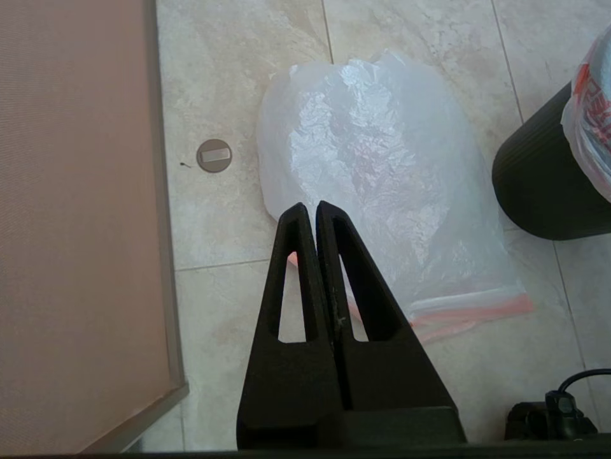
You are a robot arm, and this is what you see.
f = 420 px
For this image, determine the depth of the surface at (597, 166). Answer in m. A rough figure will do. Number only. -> 0.44
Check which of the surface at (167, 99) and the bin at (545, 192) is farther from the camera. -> surface at (167, 99)
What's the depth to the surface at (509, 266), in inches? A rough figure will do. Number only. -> 26
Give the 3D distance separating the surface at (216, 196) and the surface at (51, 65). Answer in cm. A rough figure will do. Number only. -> 34
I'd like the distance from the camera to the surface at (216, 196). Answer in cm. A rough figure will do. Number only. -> 68
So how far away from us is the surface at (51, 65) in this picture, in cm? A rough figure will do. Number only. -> 35
